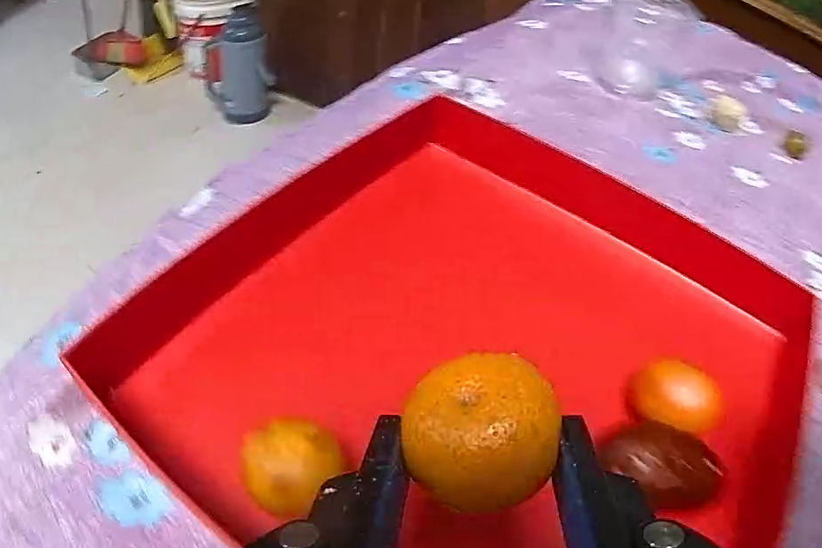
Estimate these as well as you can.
Lowering the maximum range of a depth filter until one of the tangerine located at (484, 401) or the red date is dropped, which goes first?
Answer: The red date
With one ping from a sonar on the camera, would it pick up the echo off the tangerine located at (484, 401) after the one off the red date?
Answer: No
Suppose a bug flipped the camera feed horizontally. Would the tangerine located at (484, 401) then show up to the right or left of the red date?
Answer: Right
For a person standing opposite the camera and facing it, which side of the tangerine located at (484, 401) is the red date on from their point of view, left or right?
Answer: Left
